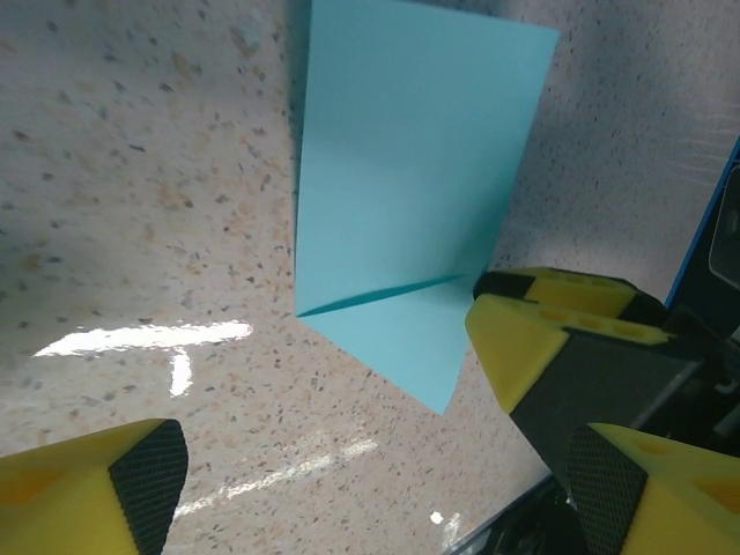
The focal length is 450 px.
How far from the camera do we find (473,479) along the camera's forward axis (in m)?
0.327

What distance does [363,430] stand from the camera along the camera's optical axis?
0.677 ft

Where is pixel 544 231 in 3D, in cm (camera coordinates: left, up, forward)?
(-10.2, 2.6, 26.3)

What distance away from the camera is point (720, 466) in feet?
0.230

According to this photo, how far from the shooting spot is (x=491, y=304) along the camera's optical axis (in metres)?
0.163

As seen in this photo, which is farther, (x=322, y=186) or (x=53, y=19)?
(x=322, y=186)

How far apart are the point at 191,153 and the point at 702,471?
12.1 centimetres

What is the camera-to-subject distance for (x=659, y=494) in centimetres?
6.5

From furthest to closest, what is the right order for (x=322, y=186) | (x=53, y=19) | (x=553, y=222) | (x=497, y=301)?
(x=553, y=222)
(x=497, y=301)
(x=322, y=186)
(x=53, y=19)

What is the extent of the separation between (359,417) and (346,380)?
26mm

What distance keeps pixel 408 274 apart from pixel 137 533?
4.90 inches

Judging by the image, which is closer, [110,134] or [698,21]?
[110,134]

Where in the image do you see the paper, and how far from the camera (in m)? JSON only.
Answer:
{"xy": [405, 174], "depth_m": 0.158}

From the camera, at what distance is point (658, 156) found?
36.1 cm

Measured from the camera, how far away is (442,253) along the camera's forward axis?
18.4 centimetres

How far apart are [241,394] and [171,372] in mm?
28

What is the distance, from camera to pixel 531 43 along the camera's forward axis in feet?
0.536

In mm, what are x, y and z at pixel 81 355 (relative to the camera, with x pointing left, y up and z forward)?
(71, -19, 109)
